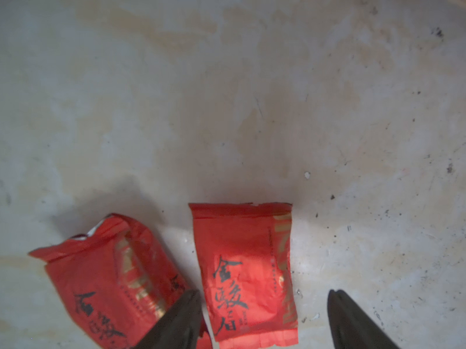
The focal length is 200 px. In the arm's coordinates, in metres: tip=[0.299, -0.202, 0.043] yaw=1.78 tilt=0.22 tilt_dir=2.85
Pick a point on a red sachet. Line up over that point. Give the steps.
Red sachet: pixel (241, 234)
Where the gripper would land: (256, 278)
Error right in the image ≈ -0.008 m
Error up in the image ≈ 0.022 m
Image right, in the arm's axes = (cos(yaw), sin(yaw)) = (cos(1.78), sin(1.78)) = (-0.208, 0.978)
Image up, in the arm's axes = (-sin(yaw), cos(yaw)) = (-0.978, -0.208)
Move = error right × image right + error up × image up = -0.008 × (-0.208, 0.978) + 0.022 × (-0.978, -0.208) = (-0.020, -0.012) m
New position = tip + move = (0.299, -0.202) + (-0.020, -0.012) = (0.279, -0.214) m
Distance to move = √((-0.020)² + (-0.012)²) = 0.023 m
Lined up to begin with (within 0.02 m)? 0.023 ≥ 0.02, so no
